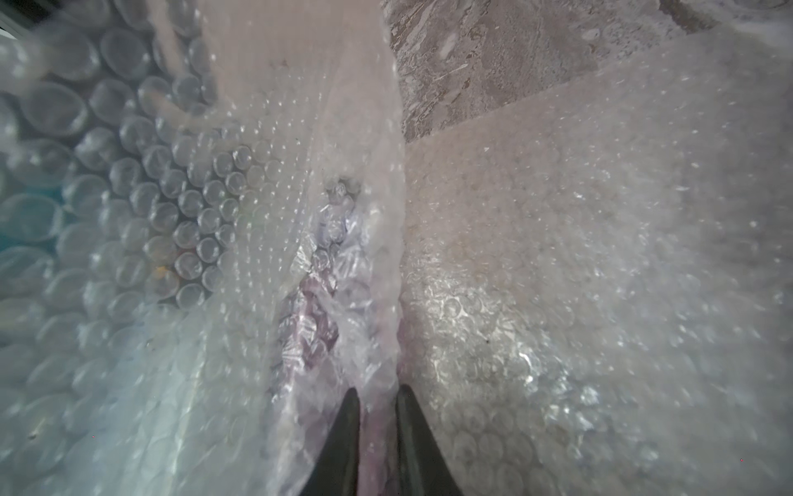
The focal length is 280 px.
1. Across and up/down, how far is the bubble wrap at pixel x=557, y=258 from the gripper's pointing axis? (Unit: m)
The in-plane displacement from the gripper axis to the bubble wrap at pixel x=557, y=258 amounts to 0.085m to the right and 0.022m up.
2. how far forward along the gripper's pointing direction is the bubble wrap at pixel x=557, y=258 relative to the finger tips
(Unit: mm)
56mm or so.
